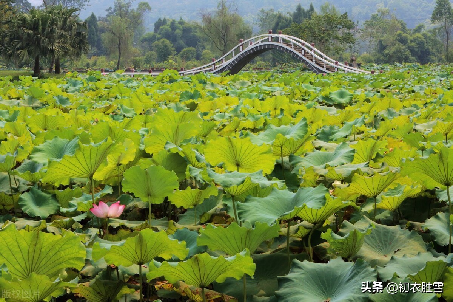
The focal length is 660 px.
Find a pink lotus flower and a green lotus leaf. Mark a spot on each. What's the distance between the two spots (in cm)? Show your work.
Pink lotus flower: at (107, 210), depth ≈ 342.7 cm
Green lotus leaf: at (205, 269), depth ≈ 335.7 cm
Offset in the image plane ≈ 58.9 cm
Depth offset = 342.7 - 335.7 = 7.0 cm
Straight-line distance = √(offset in the image plane² + depth offset²) = √(58.9² + 7.0²) = 59.3 cm
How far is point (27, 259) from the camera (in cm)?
337.0
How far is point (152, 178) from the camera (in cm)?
344.0
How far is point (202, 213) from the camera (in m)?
3.489
